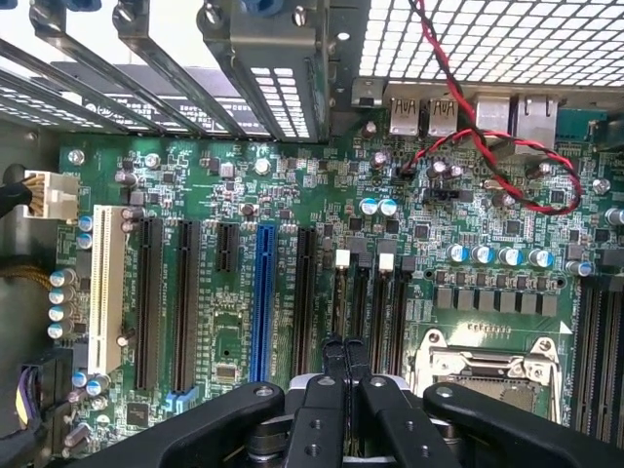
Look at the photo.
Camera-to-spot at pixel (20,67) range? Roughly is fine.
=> 115 millimeters
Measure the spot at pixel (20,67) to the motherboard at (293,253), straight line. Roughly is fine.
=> 130 millimeters
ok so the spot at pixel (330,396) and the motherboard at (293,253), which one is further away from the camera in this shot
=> the motherboard at (293,253)
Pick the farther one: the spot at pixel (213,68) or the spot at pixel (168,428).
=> the spot at pixel (213,68)
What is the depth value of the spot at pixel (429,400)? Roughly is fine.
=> 99 millimeters
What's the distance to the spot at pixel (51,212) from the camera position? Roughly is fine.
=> 183 millimeters
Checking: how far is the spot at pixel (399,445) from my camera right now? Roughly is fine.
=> 77 millimeters
